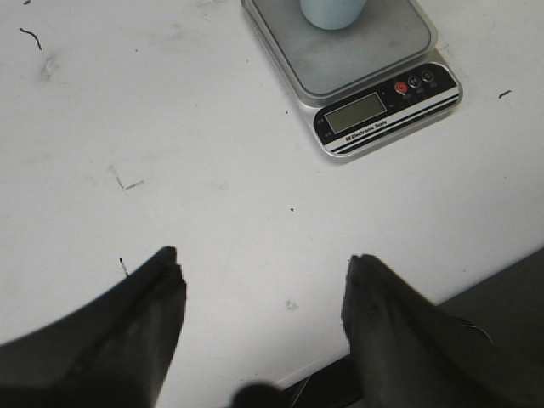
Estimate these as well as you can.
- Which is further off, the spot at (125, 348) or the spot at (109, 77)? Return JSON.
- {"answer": "spot at (109, 77)"}
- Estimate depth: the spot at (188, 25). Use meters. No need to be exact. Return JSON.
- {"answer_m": 0.43}
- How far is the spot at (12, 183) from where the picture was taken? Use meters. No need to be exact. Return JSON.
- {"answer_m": 0.37}
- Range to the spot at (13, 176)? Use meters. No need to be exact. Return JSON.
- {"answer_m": 0.38}
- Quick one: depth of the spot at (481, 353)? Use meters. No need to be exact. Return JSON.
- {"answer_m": 0.07}
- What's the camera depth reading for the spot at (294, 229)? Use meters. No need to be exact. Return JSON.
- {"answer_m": 0.36}
